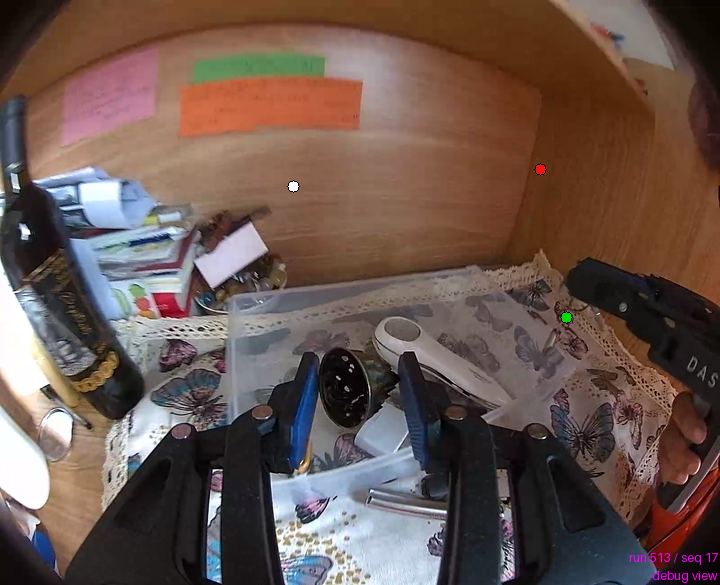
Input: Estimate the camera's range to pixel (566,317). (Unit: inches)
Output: 13.5 inches
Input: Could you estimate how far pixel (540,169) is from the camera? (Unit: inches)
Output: 14.2 inches
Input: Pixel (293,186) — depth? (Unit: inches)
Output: 11.9 inches
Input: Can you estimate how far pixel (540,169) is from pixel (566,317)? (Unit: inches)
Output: 9.7 inches
